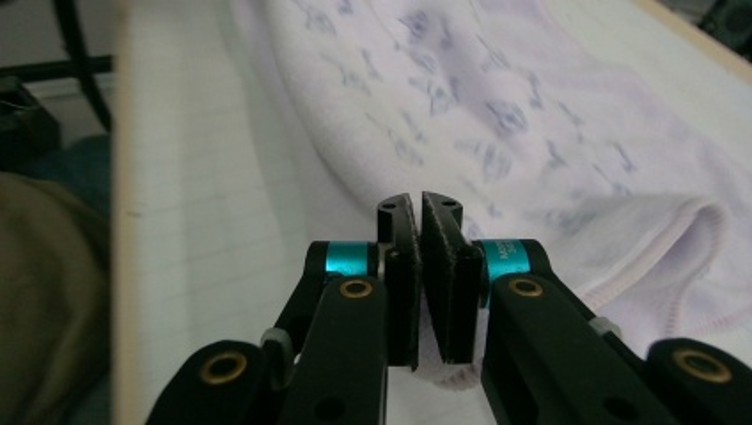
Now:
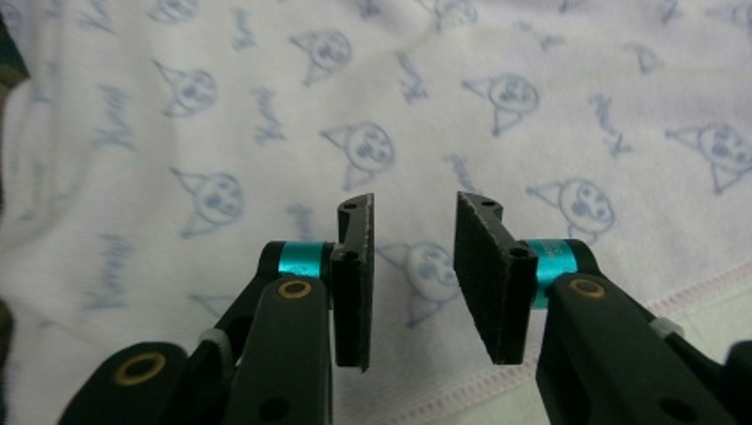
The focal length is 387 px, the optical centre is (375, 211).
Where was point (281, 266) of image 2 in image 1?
on the gripper
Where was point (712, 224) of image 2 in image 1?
hidden
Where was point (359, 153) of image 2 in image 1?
hidden
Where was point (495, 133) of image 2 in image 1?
hidden
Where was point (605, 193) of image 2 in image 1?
hidden
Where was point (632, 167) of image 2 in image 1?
hidden
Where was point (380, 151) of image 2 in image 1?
hidden
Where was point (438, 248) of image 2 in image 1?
hidden
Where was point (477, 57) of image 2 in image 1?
hidden
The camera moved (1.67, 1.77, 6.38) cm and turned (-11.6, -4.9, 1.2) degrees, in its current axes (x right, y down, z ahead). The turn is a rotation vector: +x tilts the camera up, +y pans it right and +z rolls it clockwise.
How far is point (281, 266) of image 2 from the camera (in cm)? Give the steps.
Same point in image 1: it moves with the camera, so can't triangulate
Depth: about 8.1 cm
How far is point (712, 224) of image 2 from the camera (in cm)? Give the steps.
Same point in image 1: hidden, so can't triangulate
Depth: about 13.2 cm
